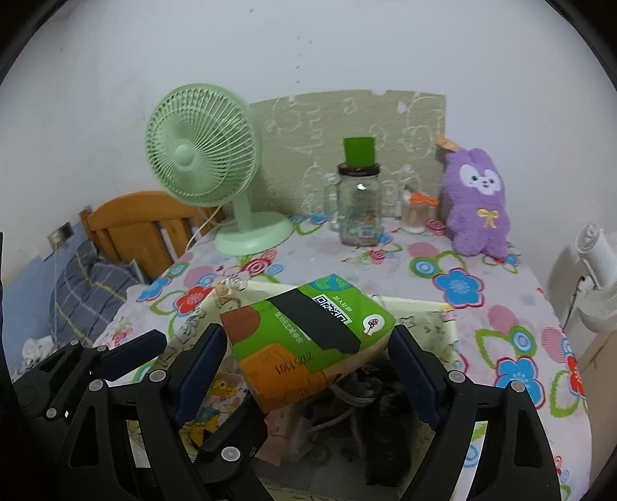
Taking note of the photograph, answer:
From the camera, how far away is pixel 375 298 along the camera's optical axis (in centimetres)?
16.6

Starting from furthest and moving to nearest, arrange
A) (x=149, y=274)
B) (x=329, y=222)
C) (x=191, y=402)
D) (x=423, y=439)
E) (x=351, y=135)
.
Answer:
(x=149, y=274)
(x=329, y=222)
(x=351, y=135)
(x=423, y=439)
(x=191, y=402)

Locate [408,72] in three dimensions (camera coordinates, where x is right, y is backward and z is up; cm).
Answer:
(20.0, -32.1, 37.8)

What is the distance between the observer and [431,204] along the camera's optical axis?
363mm

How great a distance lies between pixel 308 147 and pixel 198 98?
271 millimetres

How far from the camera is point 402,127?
1.298 feet

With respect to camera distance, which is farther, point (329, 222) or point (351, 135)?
point (329, 222)

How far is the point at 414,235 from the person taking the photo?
0.426 m

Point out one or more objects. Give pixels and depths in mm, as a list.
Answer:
- yellow cartoon-print box [443,320]: 144 mm
- purple plush rabbit [478,208]: 321 mm

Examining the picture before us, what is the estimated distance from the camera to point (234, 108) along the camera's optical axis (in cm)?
27.0

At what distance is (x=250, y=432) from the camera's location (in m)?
0.077

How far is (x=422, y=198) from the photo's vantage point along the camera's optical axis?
378mm

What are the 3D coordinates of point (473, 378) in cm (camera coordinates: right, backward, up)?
(17.2, -18.0, -11.8)

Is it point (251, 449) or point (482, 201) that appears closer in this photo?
point (251, 449)

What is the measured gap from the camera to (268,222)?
498 mm

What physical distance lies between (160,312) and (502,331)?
19.46 inches

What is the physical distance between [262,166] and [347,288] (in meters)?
0.487

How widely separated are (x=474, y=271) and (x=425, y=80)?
377 millimetres
